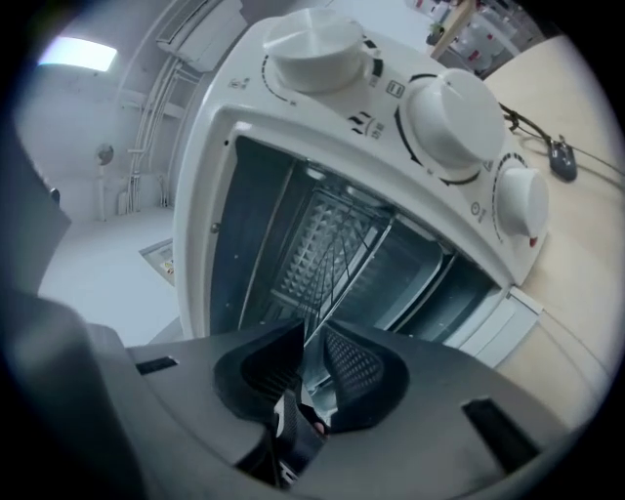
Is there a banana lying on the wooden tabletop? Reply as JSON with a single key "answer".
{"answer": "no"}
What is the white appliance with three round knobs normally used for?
Toasting or baking food
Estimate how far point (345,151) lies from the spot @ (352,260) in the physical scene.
around 28.5 centimeters
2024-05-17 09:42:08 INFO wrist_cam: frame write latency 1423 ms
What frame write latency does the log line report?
The log line reports a frame write latency of 1423 ms.
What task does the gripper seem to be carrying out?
Handling a toaster oven's wire rack
